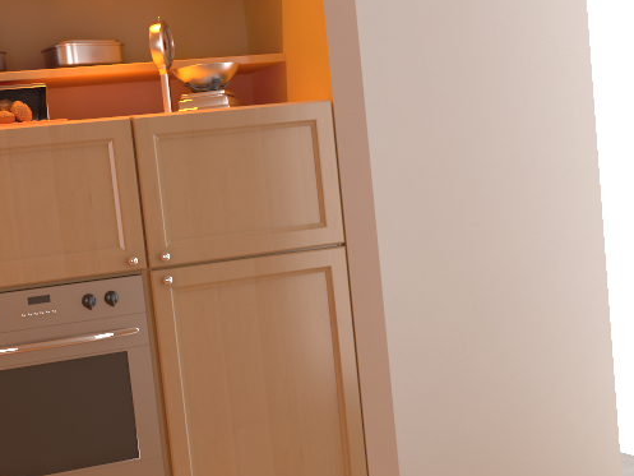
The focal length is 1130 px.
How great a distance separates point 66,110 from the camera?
3.56 metres

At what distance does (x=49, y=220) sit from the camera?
295 cm

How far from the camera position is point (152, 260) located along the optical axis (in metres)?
3.06

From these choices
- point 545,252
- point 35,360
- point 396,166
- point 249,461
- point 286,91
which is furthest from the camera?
point 545,252

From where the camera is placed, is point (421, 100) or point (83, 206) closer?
point (83, 206)

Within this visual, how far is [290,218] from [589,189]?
1601mm

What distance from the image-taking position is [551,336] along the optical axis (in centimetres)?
433

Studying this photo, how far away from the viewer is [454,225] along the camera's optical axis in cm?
415

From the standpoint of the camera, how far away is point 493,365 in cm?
422

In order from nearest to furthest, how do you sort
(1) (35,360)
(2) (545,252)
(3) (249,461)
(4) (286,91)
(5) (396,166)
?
(1) (35,360) < (3) (249,461) < (4) (286,91) < (5) (396,166) < (2) (545,252)

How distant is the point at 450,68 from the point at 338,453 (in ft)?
5.06

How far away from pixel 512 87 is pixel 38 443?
223 centimetres

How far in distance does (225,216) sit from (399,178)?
3.49 ft

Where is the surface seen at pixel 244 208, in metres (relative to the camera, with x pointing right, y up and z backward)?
(-0.20, 0.08, -3.18)

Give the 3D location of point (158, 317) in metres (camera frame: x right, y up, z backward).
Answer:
(-0.43, -0.22, -3.07)

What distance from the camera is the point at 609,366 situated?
175 inches

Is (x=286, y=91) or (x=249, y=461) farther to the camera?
(x=286, y=91)

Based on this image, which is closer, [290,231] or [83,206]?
[83,206]

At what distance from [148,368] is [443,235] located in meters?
1.45

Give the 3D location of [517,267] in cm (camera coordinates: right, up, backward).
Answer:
(74, -11, -426)

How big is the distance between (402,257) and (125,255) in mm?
1320

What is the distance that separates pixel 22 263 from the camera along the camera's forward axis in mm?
2913

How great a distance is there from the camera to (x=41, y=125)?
293cm
